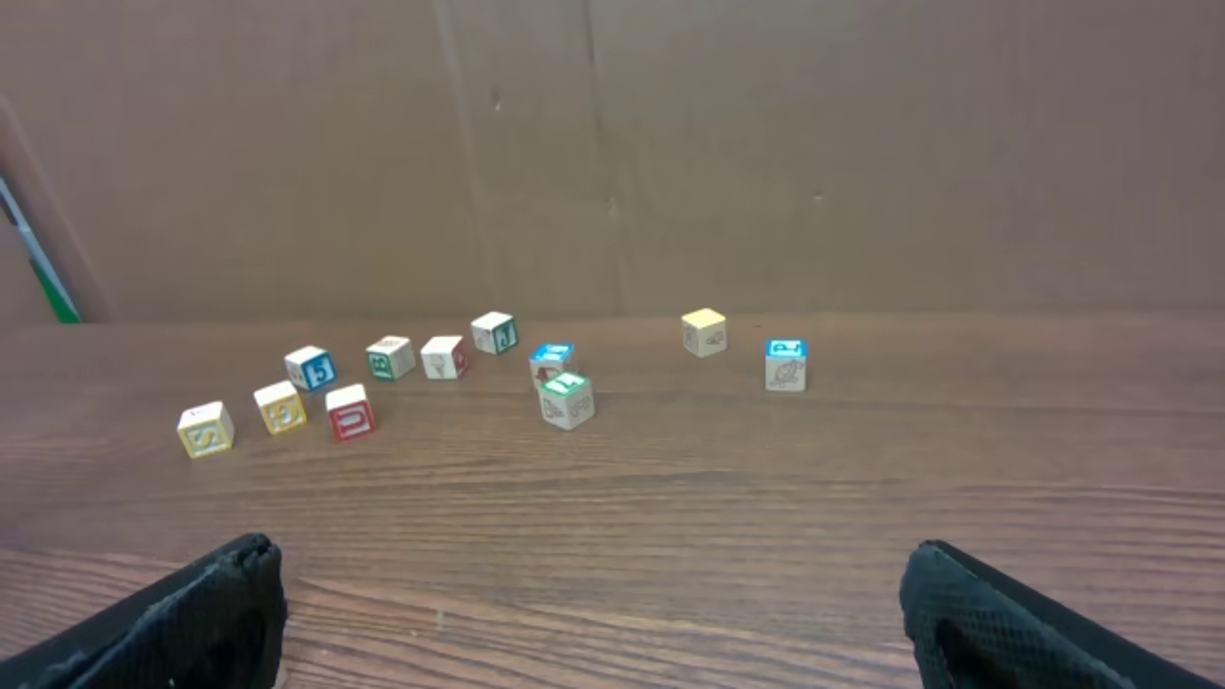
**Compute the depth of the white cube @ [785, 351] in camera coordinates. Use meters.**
Approx. 0.469 m.

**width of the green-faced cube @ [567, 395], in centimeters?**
Approx. 3.8 cm.

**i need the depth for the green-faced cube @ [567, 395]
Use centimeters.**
Approx. 45.8 cm.

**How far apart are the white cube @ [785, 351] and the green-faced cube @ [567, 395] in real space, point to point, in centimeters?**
Approx. 16.7 cm.

